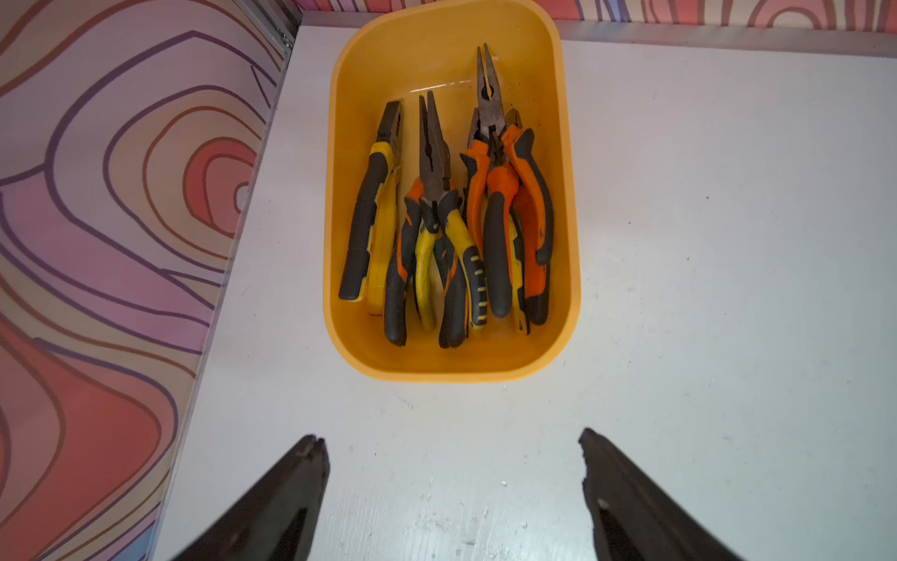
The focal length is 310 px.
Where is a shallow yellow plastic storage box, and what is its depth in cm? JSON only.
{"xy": [409, 53], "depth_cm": 25.8}
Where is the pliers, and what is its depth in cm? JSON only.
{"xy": [500, 162], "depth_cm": 23.1}
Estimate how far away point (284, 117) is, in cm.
32.0
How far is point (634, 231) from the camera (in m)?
0.242
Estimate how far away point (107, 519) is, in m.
0.297
